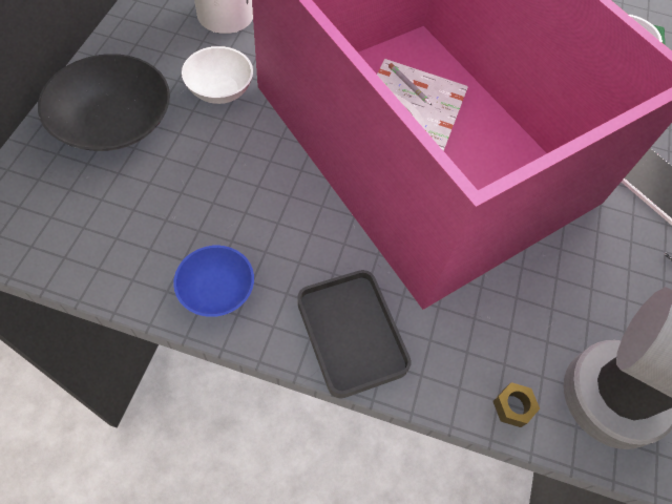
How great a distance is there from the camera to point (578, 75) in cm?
69.0

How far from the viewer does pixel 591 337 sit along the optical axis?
26.35 inches

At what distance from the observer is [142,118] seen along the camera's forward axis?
0.775 metres

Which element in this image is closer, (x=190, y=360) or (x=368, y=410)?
(x=368, y=410)

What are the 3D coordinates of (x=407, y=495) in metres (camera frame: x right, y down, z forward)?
(0.176, 0.595, 1.406)

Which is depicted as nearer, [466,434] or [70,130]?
[466,434]

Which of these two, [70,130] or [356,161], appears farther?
[70,130]

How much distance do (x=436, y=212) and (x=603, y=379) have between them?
25.5 cm

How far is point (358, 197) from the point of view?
2.252ft

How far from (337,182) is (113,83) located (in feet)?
1.136

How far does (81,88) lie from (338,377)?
52.1 cm

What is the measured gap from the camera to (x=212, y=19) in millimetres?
841

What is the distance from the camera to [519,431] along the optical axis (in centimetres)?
61.1

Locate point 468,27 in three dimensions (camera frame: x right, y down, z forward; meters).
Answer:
(0.189, -0.318, 0.816)

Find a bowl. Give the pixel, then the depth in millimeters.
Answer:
(213,280), 667 millimeters

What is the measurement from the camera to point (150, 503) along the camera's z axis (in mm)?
1359

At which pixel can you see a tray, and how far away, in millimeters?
(353, 333), 648 millimeters

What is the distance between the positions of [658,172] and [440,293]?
38.1cm

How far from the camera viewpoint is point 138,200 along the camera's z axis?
717mm
